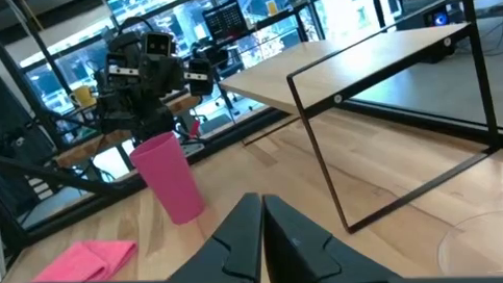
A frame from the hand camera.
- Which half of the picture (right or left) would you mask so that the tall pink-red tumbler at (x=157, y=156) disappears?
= left
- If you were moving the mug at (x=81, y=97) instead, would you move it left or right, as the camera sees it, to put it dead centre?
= right
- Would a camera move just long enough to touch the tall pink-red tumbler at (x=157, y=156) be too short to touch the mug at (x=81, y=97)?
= yes
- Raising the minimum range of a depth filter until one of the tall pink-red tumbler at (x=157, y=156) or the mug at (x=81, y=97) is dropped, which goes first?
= the tall pink-red tumbler
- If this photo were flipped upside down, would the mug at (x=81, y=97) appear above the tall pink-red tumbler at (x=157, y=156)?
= no
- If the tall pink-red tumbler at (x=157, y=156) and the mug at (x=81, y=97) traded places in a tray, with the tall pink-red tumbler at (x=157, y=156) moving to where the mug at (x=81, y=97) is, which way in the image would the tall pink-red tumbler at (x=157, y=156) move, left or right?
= left
